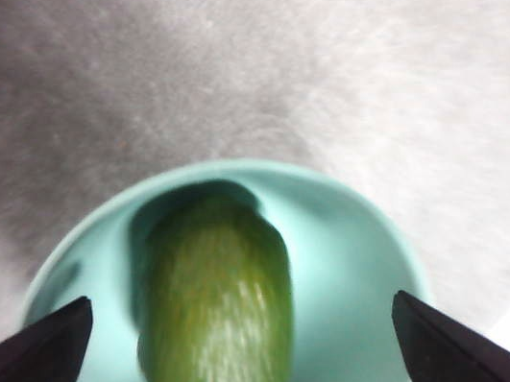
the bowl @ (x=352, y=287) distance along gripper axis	37 millimeters
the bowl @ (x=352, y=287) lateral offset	39 millimeters right
